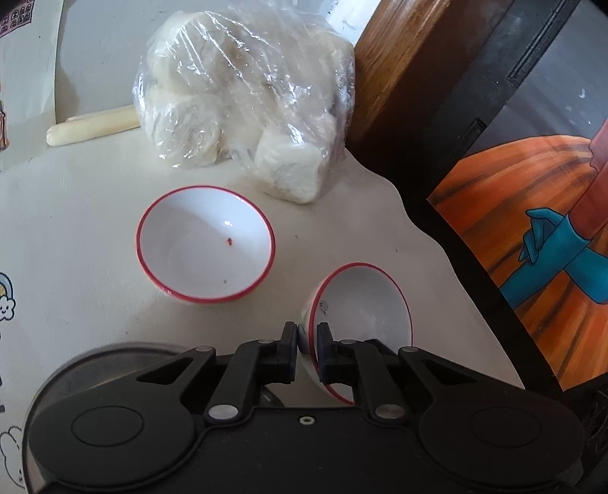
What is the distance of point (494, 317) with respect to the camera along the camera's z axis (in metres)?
0.519

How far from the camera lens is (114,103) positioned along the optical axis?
21.3cm

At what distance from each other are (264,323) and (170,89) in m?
0.195

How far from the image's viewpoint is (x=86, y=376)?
101mm

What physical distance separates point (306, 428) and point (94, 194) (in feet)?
0.786

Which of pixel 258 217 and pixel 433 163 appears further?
pixel 433 163

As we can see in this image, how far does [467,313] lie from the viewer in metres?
0.277

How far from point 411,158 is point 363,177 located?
27.9cm

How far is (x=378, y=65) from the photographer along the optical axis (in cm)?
28.6

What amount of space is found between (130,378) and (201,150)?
0.700 feet

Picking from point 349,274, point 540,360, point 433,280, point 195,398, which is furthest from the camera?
point 540,360

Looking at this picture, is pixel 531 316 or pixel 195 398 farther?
pixel 531 316

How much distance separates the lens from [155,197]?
0.209m

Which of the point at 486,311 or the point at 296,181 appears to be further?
the point at 486,311

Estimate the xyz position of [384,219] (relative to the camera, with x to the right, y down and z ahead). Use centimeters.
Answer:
(8.4, -4.6, 29.8)

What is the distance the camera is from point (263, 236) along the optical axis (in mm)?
186

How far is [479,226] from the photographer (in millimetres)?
489

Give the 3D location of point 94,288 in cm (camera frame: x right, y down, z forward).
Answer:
(-14.3, 1.8, 15.2)

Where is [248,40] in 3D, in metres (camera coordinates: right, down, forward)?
(-0.043, -0.165, 0.161)

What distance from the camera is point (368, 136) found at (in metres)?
0.368

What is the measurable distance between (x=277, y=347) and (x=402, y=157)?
0.530 m

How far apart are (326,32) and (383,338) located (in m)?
0.269

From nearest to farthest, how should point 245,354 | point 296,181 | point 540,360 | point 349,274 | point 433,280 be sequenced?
point 245,354, point 349,274, point 296,181, point 433,280, point 540,360
